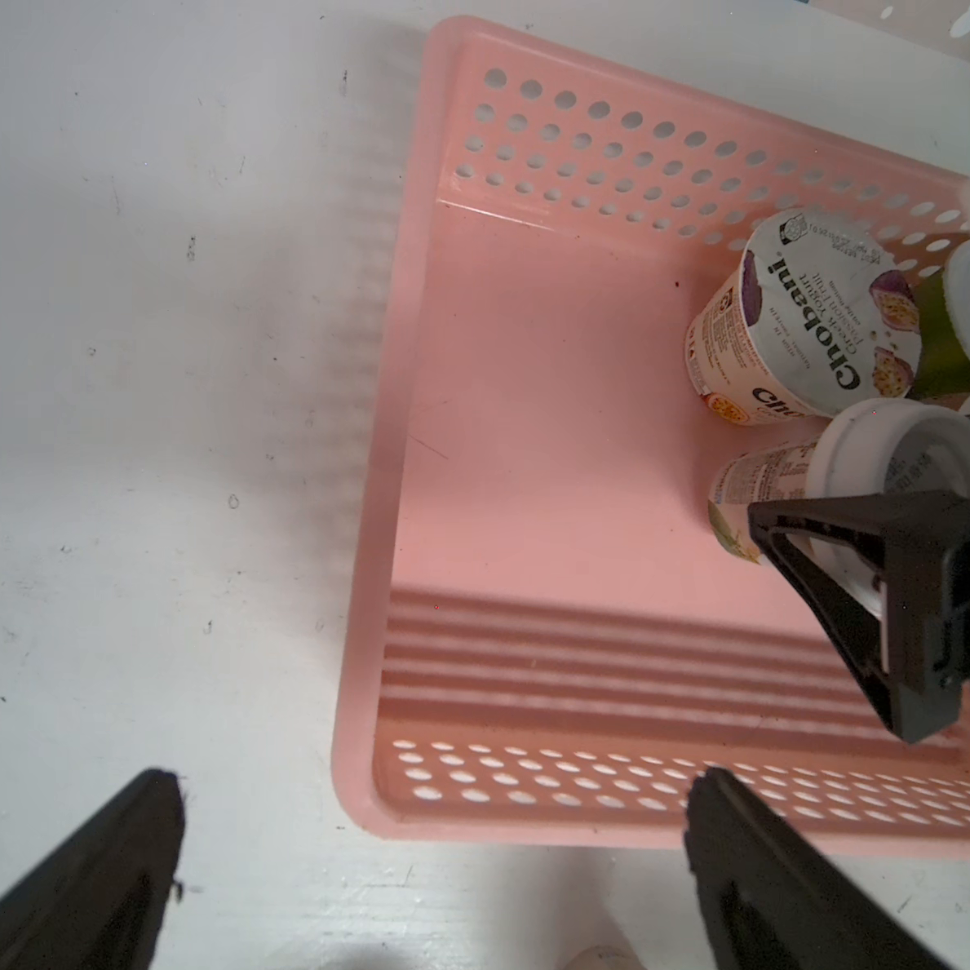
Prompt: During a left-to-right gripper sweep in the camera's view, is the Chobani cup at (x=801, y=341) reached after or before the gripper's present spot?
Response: After.

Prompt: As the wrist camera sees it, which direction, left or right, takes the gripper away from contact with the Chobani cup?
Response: Left.

